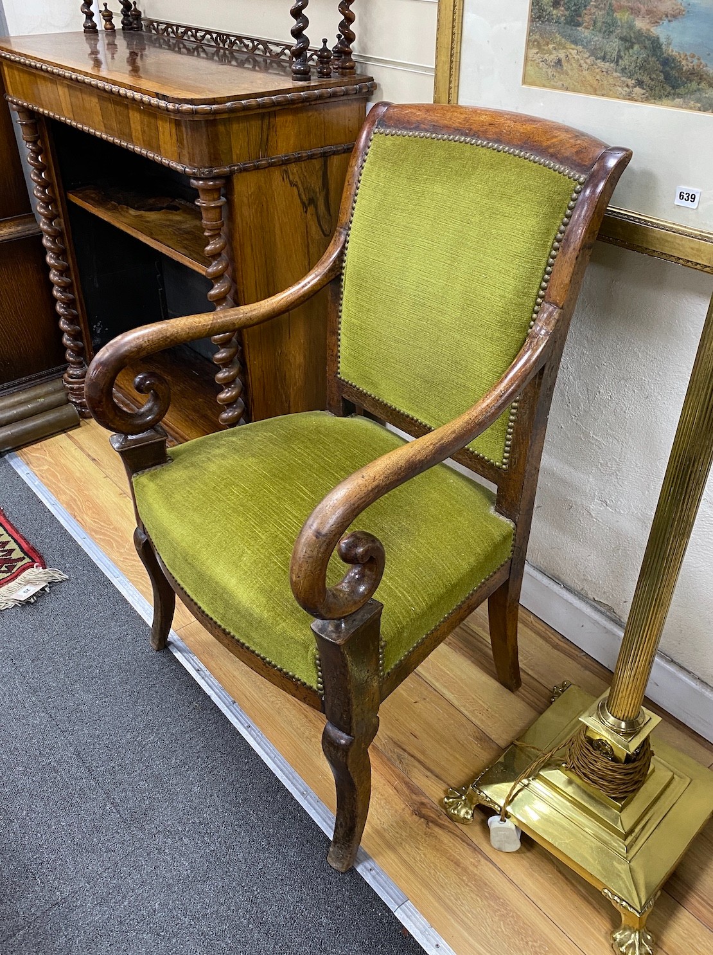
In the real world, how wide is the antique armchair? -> 0.60 m
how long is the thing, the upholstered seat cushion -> 0.51 m
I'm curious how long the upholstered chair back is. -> 0.40 m
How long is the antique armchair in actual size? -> 1.06 m
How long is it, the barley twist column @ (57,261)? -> 0.67 m
